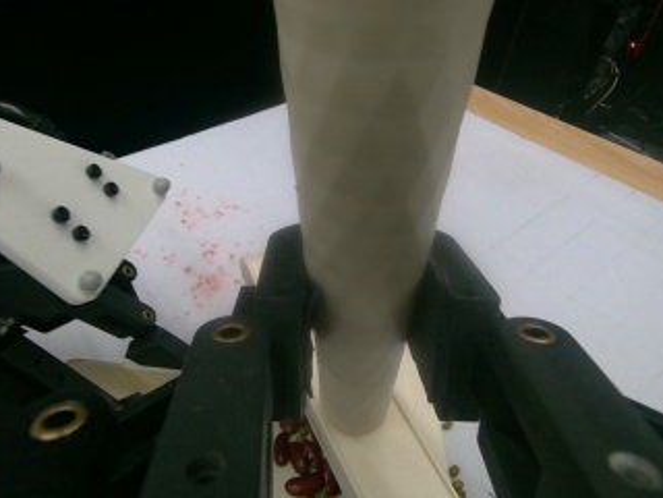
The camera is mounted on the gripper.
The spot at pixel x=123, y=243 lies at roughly 5.3 in from the camera.
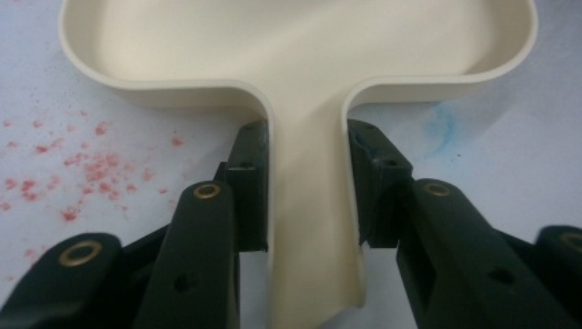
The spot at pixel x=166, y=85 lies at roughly 3.6 in from the camera.
